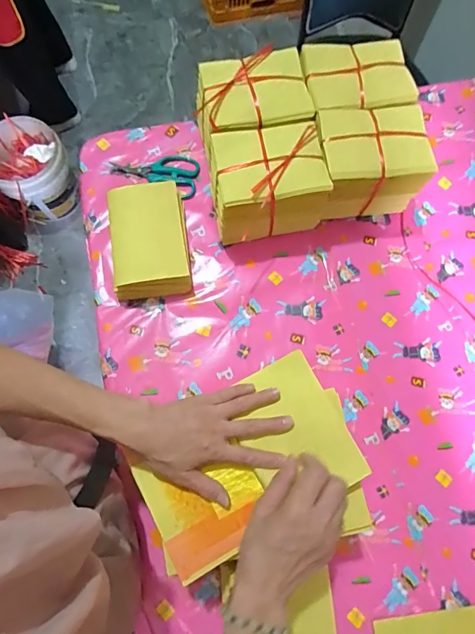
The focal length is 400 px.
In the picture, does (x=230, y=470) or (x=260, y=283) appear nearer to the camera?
(x=230, y=470)

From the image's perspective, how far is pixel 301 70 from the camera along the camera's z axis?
0.607m

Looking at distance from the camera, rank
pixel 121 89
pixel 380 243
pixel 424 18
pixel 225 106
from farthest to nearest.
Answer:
1. pixel 121 89
2. pixel 424 18
3. pixel 380 243
4. pixel 225 106

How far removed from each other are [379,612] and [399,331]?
39.8 cm

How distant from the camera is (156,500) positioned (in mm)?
442

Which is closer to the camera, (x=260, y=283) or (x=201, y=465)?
(x=201, y=465)

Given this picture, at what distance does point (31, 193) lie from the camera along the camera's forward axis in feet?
4.156

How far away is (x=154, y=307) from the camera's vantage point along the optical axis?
2.120 feet

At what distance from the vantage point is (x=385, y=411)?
61.6 cm

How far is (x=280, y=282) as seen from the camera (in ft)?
2.179

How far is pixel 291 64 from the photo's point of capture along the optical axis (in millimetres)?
605

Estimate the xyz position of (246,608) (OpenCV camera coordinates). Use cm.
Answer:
(0.8, 24.0, 32.9)

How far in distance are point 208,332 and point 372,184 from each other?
333 mm

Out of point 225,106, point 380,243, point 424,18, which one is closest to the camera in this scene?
point 225,106

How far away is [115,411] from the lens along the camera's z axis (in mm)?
402

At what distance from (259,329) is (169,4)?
1.705m

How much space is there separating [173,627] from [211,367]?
35.0 cm

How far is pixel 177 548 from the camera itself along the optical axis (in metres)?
0.430

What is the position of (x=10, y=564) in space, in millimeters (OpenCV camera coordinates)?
(-130, 142, 230)

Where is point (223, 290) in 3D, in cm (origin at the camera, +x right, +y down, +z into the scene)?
(-2.3, -4.3, 65.8)

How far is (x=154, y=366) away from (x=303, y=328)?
0.243m

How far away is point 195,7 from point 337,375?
5.847ft

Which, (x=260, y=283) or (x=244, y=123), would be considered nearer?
(x=244, y=123)
